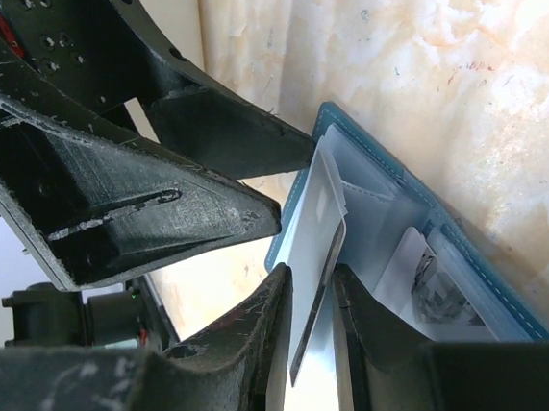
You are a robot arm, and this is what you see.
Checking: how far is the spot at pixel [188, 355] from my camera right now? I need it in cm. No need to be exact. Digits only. 7
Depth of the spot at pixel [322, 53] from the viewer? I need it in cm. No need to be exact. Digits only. 19
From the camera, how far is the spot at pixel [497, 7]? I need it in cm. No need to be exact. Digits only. 11
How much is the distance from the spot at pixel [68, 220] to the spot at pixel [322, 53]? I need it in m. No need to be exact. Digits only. 0.13
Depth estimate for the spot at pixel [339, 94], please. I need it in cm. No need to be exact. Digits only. 18
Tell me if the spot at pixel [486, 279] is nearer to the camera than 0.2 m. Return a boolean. True
